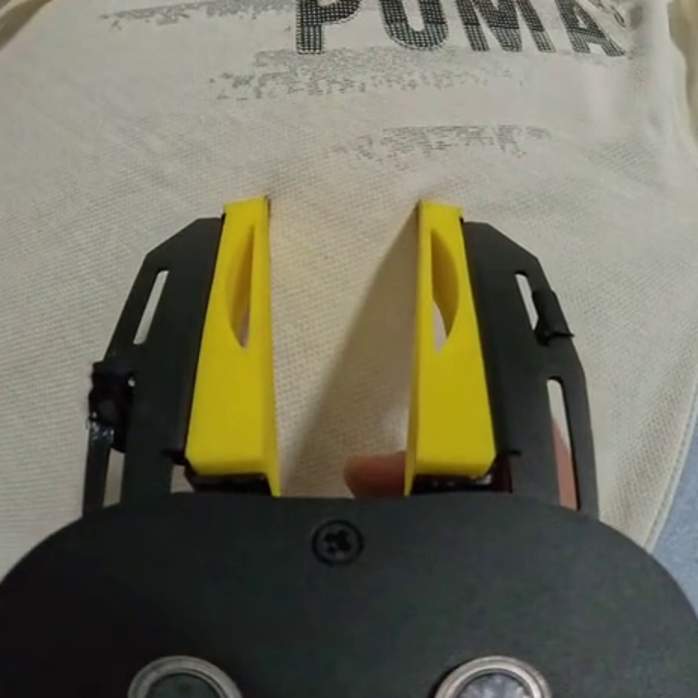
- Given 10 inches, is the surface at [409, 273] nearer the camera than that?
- yes
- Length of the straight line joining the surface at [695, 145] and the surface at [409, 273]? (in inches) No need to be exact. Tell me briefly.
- Best guess: 8 inches.
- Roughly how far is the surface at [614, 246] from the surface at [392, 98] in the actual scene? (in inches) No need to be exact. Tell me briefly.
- 5 inches or so.
